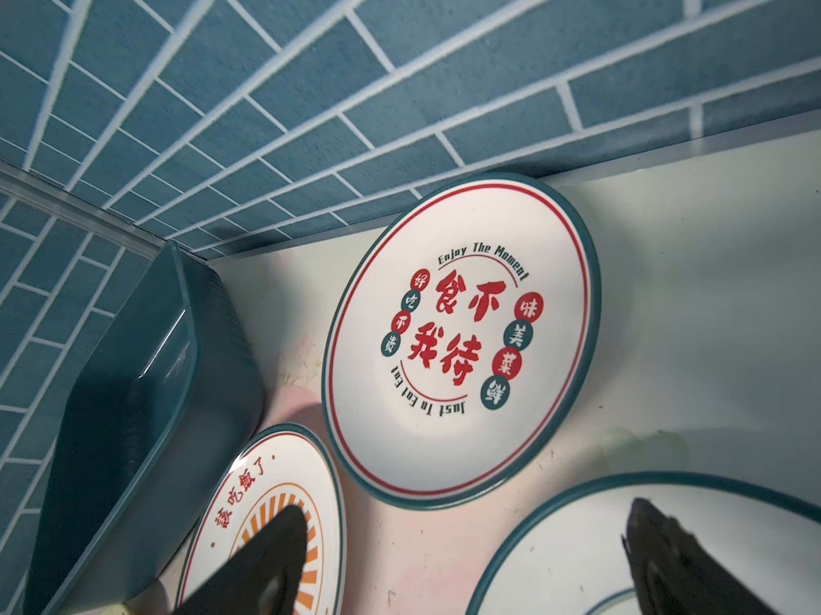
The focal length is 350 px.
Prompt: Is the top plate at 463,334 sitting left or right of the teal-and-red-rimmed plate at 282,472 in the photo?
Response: right

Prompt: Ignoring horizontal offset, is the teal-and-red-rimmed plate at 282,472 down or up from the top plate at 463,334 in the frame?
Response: down

